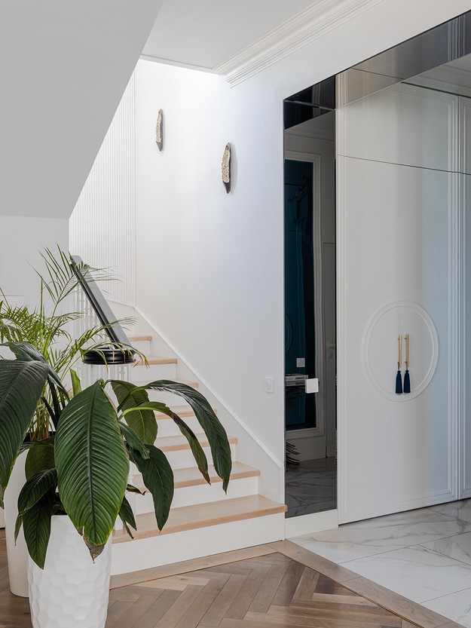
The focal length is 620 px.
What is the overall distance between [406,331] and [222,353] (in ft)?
4.28

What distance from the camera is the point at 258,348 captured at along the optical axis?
13.6 feet

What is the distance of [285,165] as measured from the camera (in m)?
3.82

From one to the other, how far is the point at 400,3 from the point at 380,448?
261 centimetres

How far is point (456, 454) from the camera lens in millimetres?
4434

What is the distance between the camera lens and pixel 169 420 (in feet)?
14.3

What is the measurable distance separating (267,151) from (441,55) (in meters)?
1.30

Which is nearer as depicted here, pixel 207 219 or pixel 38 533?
pixel 38 533

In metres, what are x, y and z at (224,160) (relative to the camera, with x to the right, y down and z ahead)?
(-0.07, -1.09, 4.43)

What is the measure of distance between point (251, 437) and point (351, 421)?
0.68 m

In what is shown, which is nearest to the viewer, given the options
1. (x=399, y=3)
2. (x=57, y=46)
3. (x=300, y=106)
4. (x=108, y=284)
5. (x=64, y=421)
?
(x=64, y=421)

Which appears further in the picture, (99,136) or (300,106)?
(300,106)

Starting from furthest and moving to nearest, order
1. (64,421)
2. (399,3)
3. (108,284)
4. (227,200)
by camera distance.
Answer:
1. (108,284)
2. (227,200)
3. (399,3)
4. (64,421)

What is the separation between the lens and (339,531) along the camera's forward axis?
387 centimetres

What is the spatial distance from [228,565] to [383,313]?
184 centimetres

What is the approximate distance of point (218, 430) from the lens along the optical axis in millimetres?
2381

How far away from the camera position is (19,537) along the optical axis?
3.03 meters

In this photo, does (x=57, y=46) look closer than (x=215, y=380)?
Yes

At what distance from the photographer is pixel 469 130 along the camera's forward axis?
14.3ft

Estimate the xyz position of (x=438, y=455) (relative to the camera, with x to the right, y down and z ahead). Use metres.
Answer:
(1.41, 0.99, 4.35)

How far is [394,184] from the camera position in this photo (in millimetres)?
4133

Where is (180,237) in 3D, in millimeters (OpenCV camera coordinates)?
(-450, -628, 5102)

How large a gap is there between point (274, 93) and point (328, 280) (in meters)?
1.24
